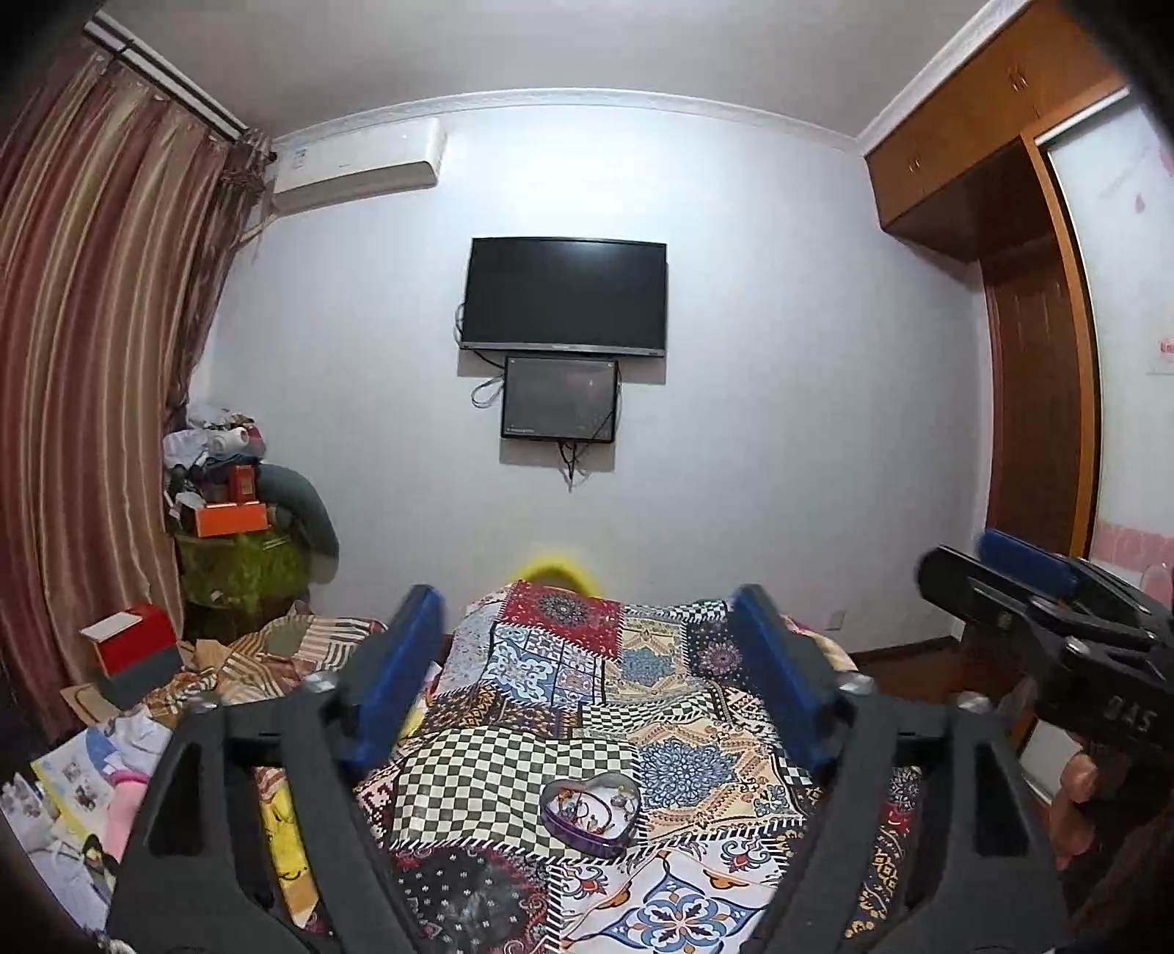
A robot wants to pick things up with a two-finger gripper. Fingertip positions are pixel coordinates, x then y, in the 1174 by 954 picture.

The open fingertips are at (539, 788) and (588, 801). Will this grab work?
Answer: Yes

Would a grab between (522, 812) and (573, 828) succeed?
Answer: No

